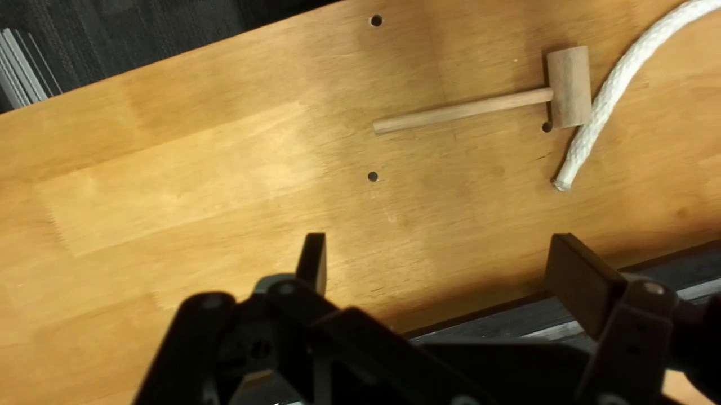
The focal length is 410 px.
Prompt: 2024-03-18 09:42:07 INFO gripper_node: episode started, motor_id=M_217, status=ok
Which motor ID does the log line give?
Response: The log line gives the motor ID as M_217.

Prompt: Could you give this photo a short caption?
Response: A robot gripper hovers over a wooden surface holding a small mallet and a white rope.

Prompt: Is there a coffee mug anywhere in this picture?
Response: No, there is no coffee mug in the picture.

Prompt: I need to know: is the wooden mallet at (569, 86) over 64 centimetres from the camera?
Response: No

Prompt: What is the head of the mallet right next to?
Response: The head of the mallet is right next to the white rope.

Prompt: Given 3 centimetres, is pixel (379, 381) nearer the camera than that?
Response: No

